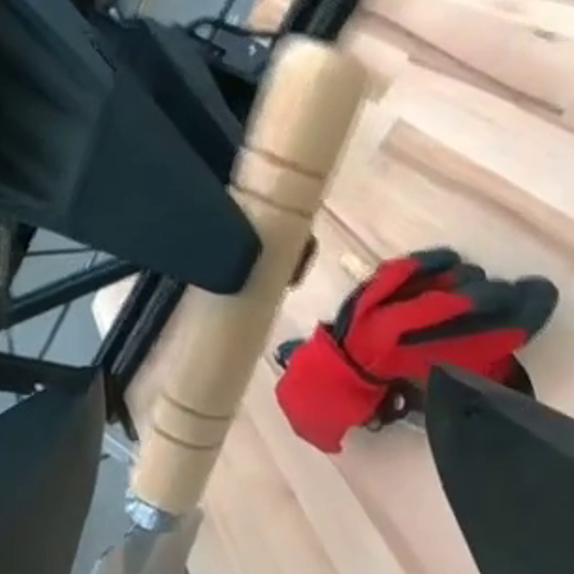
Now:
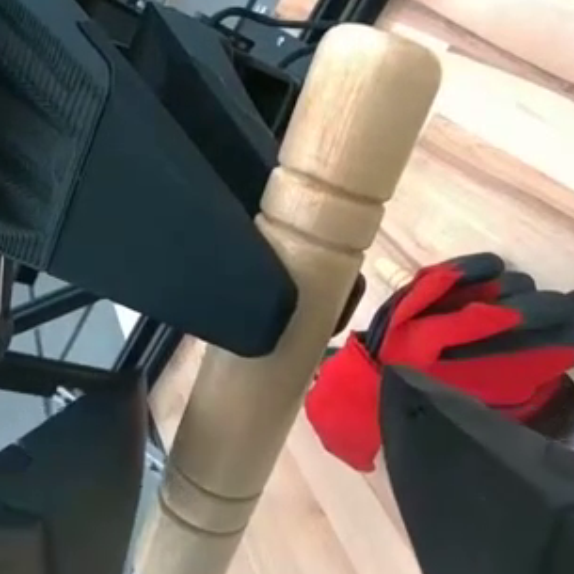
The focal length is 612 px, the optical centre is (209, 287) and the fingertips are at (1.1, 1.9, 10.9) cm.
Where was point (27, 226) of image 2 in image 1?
[42, 197]
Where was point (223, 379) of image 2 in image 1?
[202, 318]
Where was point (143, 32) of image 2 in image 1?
[137, 43]
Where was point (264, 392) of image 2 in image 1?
[236, 326]
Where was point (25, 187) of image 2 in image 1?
[41, 165]
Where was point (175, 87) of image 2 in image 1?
[163, 88]
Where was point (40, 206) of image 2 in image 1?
[54, 180]
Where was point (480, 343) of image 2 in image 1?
[436, 328]
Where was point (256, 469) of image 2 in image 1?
[230, 393]
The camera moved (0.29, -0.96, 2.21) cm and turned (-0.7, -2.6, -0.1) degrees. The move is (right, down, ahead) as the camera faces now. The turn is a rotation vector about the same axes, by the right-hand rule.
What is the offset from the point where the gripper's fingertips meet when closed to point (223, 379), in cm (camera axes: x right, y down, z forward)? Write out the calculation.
Same point in image 1: (202, 318)
Lens distortion: small
Corrected for the turn = (202, 318) rotated by (0.7, 2.6, 0.1) degrees = (230, 311)
Shift in y = 311 - 379 = -68 px
Pixels from centre = 311 - 287 = 24 px
Depth = (focal length · move down - pixels from centre · move ahead) / shift = (612 · (-0.96) - 24 · 2.21) / (-68) = (-587.52 - 53.04) / (-68) = -640.56 / (-68) = 9.4 cm
Right of the camera = (x - centre x) · depth / focal length = (223 - 209) · 9.4 / 612 = 0.2 cm
Down from the camera = (y - centre y) · depth / focal length = (379 - 287) · 9.4 / 612 = 1.4 cm
From the fingertips = (right, down, depth) - fingertips = (0.2, 1.4, 9.4) - (1.1, 1.9, 10.9) = (-0.9, -0.5, -1.5) cm
Between the fingers? yes
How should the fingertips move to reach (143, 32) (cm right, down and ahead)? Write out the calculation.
Same point in image 1: (137, 43)
Lens distortion: small
Corrected for the turn = (137, 43) rotated by (0.7, 2.6, 0.1) degrees = (165, 35)
Shift in x = 165 - 143 = 22 px
Pixels from centre = 165 - 209 = -44 px
Depth = (focal length · move right - pixels from centre · move ahead) / shift = (612 · 0.29 - (-44) · 2.21) / 22 = (177.48 - (-97.24)) / 22 = 274.72 / 22 = 12.5 cm
Right of the camera = (x - centre x) · depth / focal length = (143 - 209) · 12.5 / 612 = -1.3 cm
Down from the camera = (y - centre y) · depth / focal length = (32 - 287) · 12.5 / 612 = -5.2 cm
From the fingertips = (right, down, depth) - fingertips = (-1.3, -5.2, 12.5) - (1.1, 1.9, 10.9) = (-2.4, -7.1, 1.6) cm
Between the fingers? no
